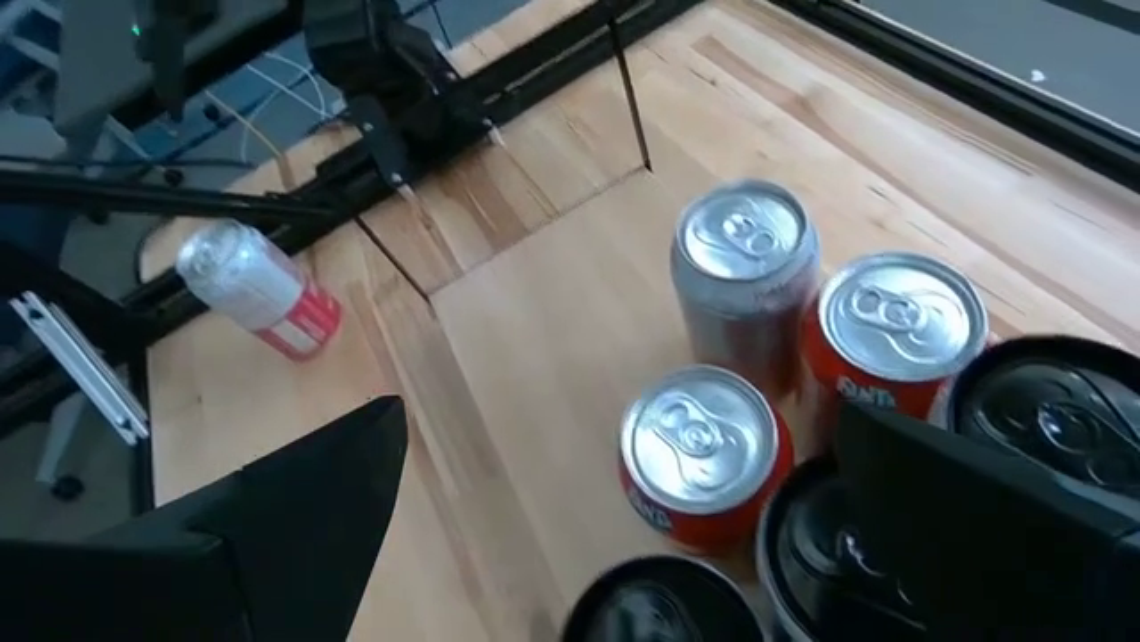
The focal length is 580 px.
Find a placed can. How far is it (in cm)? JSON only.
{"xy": [706, 439], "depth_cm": 20.4}
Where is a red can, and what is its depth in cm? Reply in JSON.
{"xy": [896, 329], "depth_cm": 20.5}
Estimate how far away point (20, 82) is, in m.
2.290
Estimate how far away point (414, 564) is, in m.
0.386
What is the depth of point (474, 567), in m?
0.373
